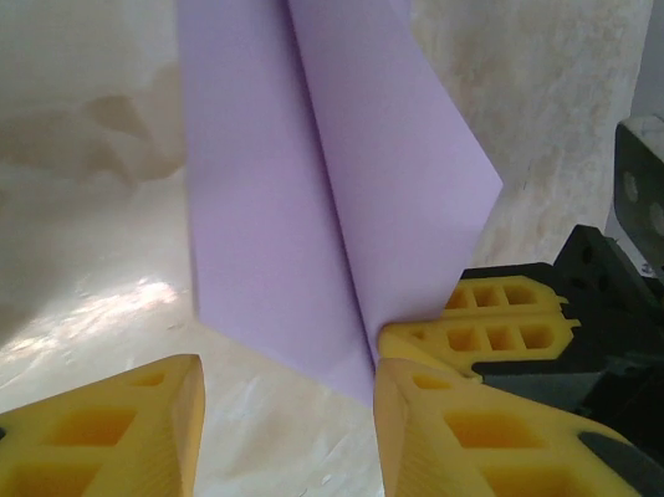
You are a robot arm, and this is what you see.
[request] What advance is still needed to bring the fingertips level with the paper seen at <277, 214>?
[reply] About 2.5 in along the axis.
